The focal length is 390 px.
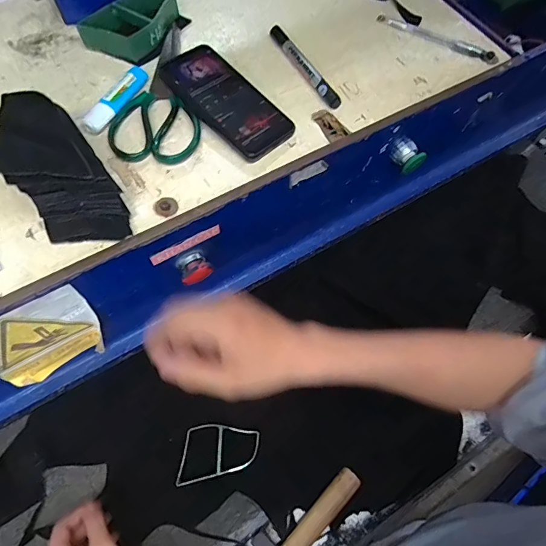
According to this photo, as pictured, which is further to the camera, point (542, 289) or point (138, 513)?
point (542, 289)

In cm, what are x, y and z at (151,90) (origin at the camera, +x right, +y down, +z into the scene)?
(-14.1, -21.3, 45.9)

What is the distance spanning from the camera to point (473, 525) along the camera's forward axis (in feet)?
1.139

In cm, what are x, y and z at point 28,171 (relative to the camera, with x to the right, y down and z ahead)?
(-19.7, -8.2, 31.6)

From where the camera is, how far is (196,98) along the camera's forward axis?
0.438 m

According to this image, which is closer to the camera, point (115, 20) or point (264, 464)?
point (115, 20)

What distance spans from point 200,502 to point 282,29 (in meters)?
0.647

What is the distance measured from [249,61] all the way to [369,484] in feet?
2.013

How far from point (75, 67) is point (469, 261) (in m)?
0.695

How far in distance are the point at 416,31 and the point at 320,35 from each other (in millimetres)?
128

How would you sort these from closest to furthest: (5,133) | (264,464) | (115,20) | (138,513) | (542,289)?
(5,133), (115,20), (138,513), (264,464), (542,289)

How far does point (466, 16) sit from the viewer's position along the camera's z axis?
0.532 metres

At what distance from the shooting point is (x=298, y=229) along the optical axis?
555mm

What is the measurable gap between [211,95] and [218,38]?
0.120 m

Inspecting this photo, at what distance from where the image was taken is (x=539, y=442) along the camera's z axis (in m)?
0.338

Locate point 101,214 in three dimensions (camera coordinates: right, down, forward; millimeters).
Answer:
(-161, -55, 370)

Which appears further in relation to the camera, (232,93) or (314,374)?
(232,93)

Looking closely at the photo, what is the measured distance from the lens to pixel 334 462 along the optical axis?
593mm

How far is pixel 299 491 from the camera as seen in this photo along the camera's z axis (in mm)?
586

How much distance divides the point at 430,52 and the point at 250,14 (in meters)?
0.244

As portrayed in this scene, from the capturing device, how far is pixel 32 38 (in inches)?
19.25

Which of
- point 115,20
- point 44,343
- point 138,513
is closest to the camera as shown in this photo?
point 44,343

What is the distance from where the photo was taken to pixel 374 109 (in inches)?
18.65
